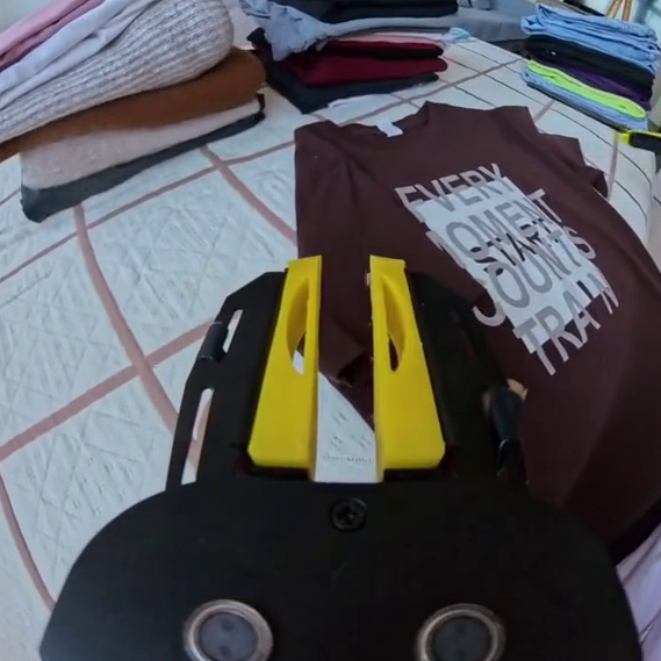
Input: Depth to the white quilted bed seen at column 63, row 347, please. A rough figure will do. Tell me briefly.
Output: Estimated at 10 inches.
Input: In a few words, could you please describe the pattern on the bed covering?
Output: Pinkish grid lines on quilted white
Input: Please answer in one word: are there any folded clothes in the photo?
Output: Yes
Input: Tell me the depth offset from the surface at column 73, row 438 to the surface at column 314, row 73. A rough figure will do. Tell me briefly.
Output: 8 inches farther.
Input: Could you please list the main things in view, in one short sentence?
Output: A black and yellow gripper, a printed shirt and several stacks of folded clothes are on or above a bed.
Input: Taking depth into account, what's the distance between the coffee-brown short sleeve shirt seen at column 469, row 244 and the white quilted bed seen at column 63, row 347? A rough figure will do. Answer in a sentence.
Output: It comes to 18 inches.
